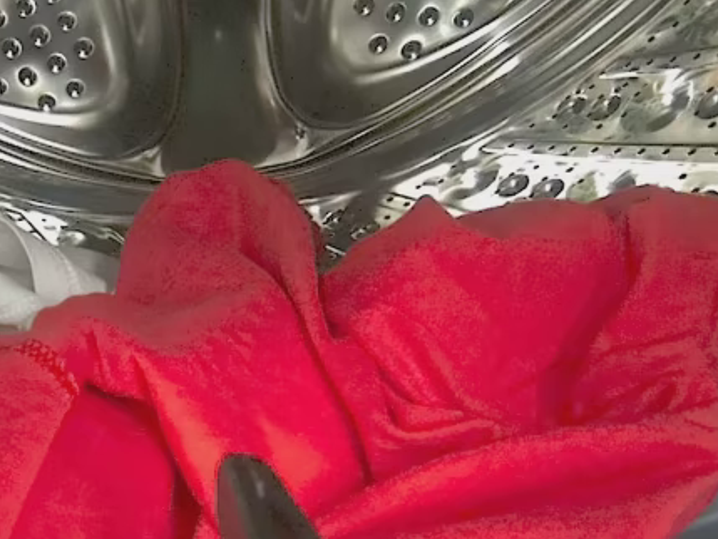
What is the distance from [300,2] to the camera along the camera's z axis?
1.182ft

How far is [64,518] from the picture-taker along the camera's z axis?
0.440 feet

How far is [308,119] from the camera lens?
38.3 centimetres

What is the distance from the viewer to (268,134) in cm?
38.5

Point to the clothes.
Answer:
(432, 392)

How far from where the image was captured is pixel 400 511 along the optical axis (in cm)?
15.2

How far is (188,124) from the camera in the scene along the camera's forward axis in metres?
0.384

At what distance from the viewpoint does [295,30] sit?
14.44 inches

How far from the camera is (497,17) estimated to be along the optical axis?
1.166ft
